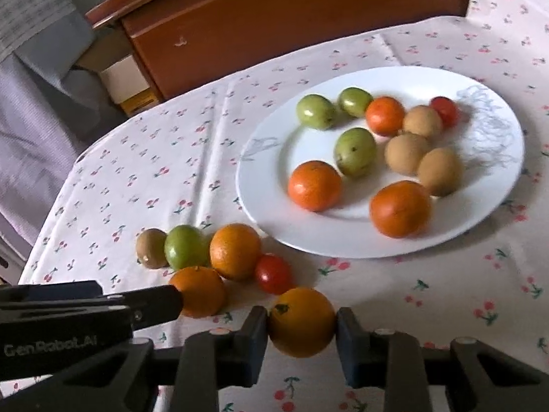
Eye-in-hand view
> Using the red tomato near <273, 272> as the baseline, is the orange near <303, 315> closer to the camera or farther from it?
closer
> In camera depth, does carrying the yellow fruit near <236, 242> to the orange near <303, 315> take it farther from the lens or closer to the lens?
closer
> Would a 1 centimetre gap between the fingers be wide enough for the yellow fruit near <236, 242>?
no
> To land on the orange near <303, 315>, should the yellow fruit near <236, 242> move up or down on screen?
down
